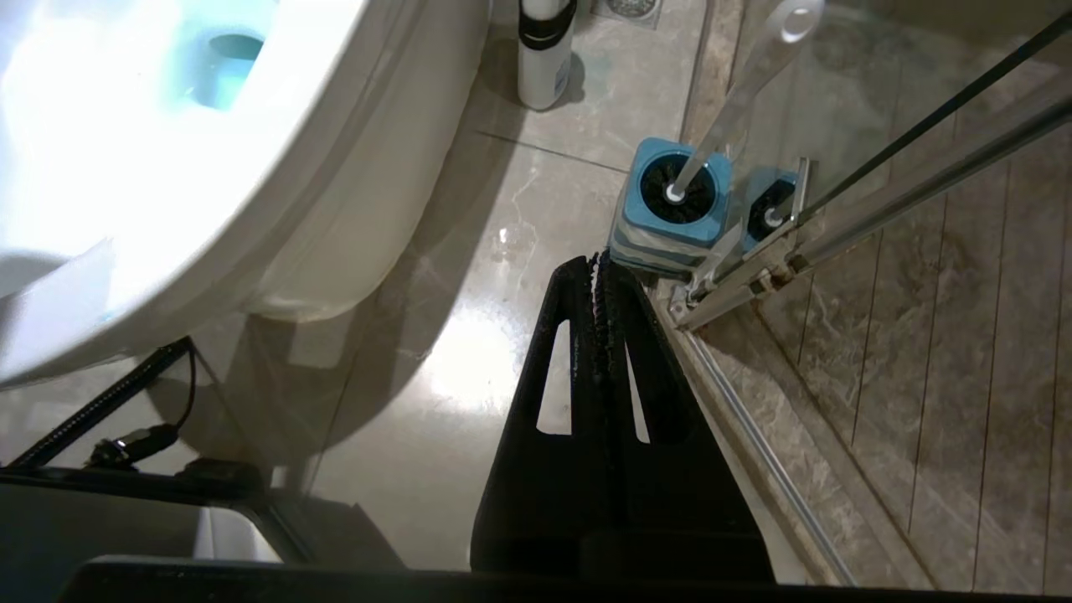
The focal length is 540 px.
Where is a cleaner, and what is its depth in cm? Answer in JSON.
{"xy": [553, 26], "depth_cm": 56.5}
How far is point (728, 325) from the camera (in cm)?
62.1
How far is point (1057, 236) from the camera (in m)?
0.69
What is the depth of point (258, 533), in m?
0.40
